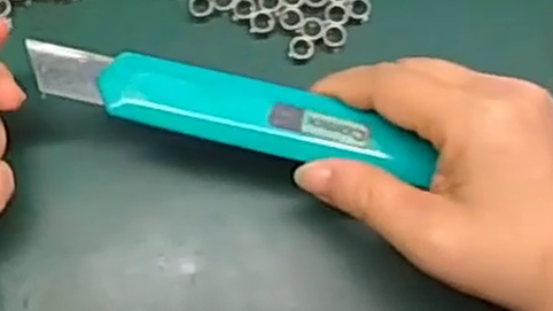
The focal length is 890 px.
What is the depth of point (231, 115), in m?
0.311
